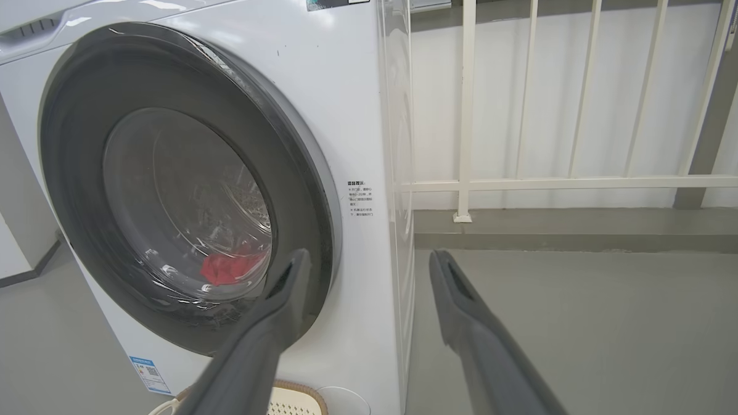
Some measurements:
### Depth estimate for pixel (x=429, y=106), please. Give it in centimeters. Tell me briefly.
The camera is 132.2cm from pixel (x=429, y=106).

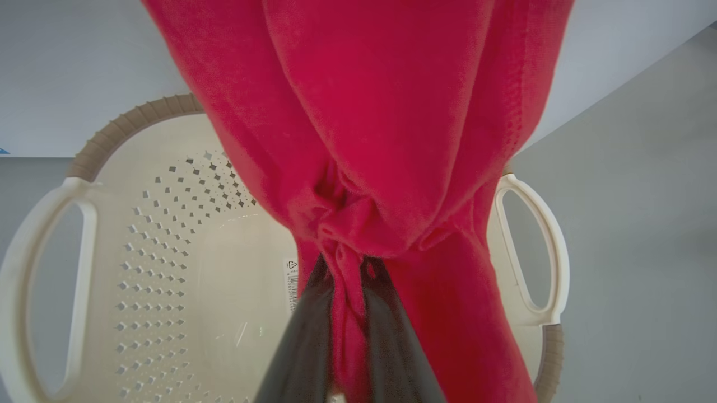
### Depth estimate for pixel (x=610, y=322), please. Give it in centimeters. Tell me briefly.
The camera is 42.3cm from pixel (x=610, y=322).

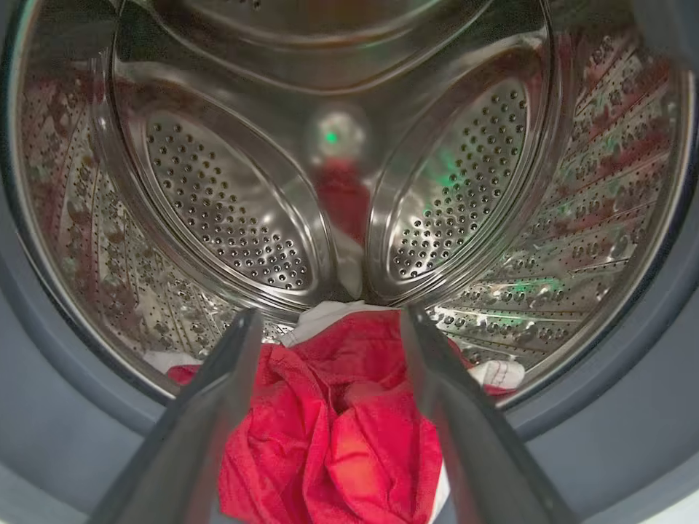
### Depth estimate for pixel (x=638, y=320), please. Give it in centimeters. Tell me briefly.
The camera is 15.2cm from pixel (x=638, y=320).

